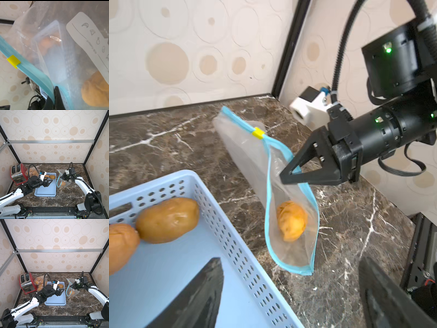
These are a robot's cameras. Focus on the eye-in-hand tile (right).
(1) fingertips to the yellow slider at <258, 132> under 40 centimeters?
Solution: Yes.
